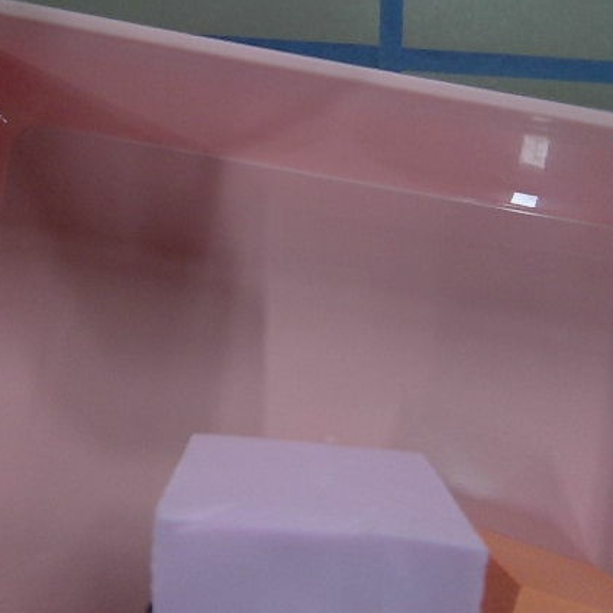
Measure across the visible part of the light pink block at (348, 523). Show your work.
Actual span ≈ 5.4 cm
Edge pixels: (155, 523), (468, 523)
Span in pixels = 468 − 155 = 313 px
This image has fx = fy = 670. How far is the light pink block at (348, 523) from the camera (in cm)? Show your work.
Distance from the camera = focal length × actual span ÷ span in pixels = 670 × 5.4 ÷ 313 = 11.6 cm
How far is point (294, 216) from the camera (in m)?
0.283
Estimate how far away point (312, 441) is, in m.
0.278
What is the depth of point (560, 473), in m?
0.281
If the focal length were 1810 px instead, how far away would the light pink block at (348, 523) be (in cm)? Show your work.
Distance from the camera = focal length × actual span ÷ span in pixels = 1810 × 5.4 ÷ 313 = 31.2 cm
